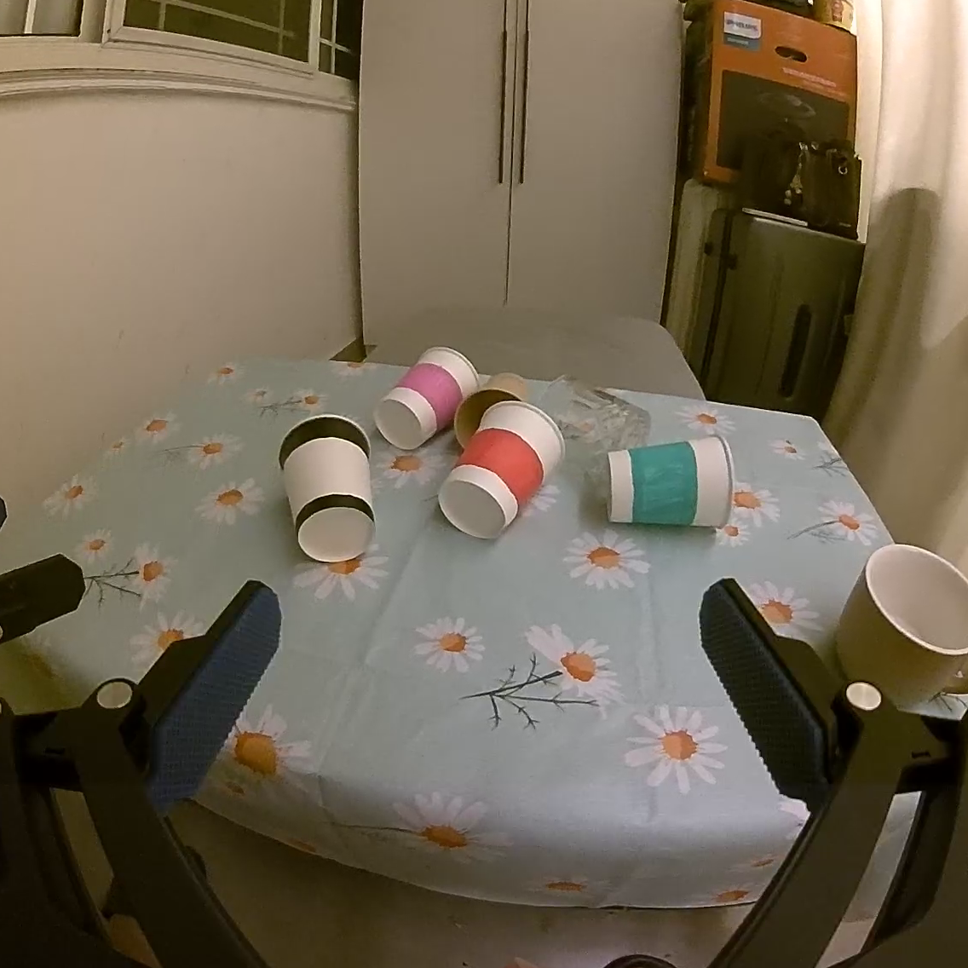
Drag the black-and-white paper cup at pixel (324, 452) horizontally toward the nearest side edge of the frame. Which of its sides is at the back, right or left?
right
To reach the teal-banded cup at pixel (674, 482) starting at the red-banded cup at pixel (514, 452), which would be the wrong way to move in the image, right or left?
left
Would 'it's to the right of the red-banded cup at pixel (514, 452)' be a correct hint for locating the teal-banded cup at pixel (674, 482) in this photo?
yes
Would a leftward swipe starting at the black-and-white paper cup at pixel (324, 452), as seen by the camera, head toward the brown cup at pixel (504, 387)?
no
